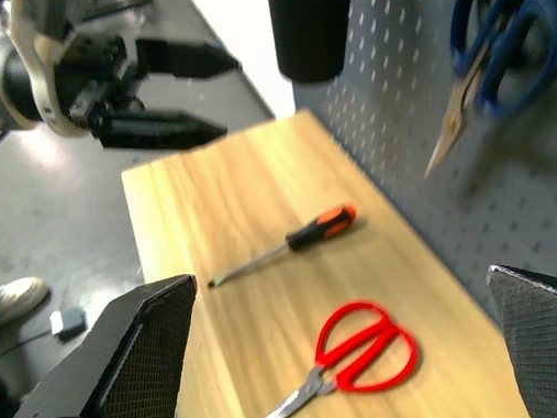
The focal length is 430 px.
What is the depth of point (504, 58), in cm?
22.5
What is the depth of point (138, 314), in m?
0.07
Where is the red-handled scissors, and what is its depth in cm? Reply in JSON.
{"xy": [383, 332], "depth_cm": 39.0}
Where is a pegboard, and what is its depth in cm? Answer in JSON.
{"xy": [531, 193], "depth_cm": 28.7}
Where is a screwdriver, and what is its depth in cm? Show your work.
Position in the image: (333, 222)
Edges: (208, 285), (355, 211)
Apparent size = √((355 − 208)² + (285 − 211)²) = 165 px
Actual size ≈ 17.7 cm
Distance = focal length × actual size ÷ apparent size = 430 × 17.7 ÷ 165 = 46.1 cm
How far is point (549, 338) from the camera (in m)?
0.08
